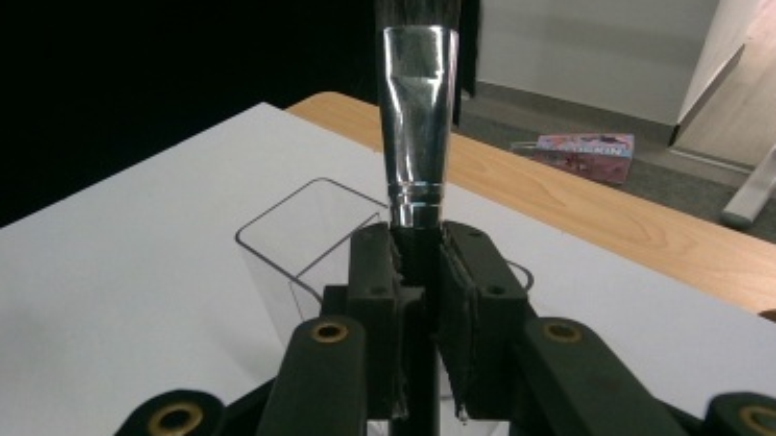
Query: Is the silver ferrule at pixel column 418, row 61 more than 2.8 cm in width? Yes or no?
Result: No
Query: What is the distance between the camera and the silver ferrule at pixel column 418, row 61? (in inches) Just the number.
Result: 3.5
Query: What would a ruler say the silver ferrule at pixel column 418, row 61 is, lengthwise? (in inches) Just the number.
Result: 1.6
